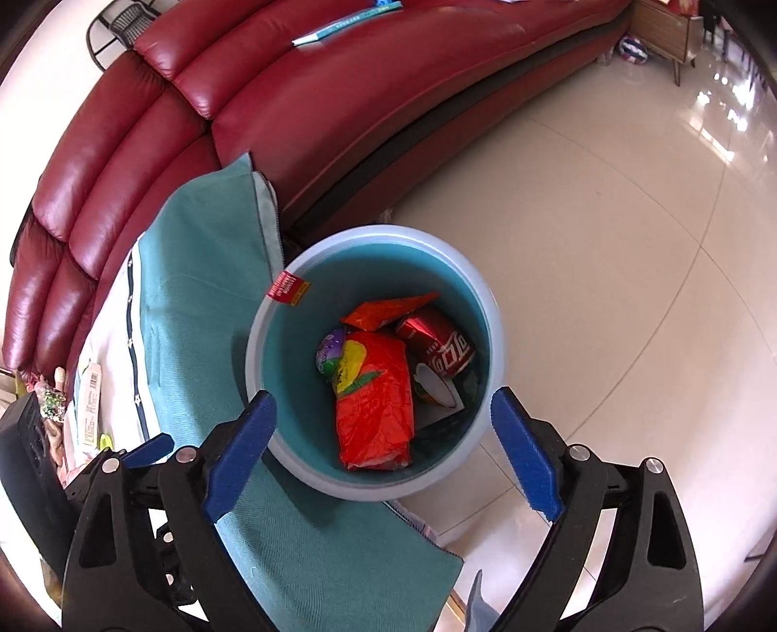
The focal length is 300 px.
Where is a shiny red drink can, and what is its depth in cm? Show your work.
Pixel: (437, 353)
Edge pixels: (411, 315), (462, 370)
Span in the image = sqrt((462 - 411)**2 + (370 - 315)**2) = 75 px
Actual span ~ 9.1 cm
Distance from the camera = focal length * actual span / span in the image = 300 * 9.1 / 75 = 36.4 cm
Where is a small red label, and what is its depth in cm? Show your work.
Pixel: (288, 290)
Edge pixels: (281, 303), (295, 275)
Span in the image = sqrt((295 - 281)**2 + (303 - 275)**2) = 31 px
Actual span ~ 3.1 cm
Distance from the camera = focal length * actual span / span in the image = 300 * 3.1 / 31 = 30.0 cm
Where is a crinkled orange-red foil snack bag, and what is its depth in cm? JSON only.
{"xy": [376, 413], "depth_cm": 25.5}
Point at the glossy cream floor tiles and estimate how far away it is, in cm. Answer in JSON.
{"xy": [632, 291], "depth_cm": 50.5}
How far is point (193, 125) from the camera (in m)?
0.646
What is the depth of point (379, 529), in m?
0.257
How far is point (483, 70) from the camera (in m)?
0.439
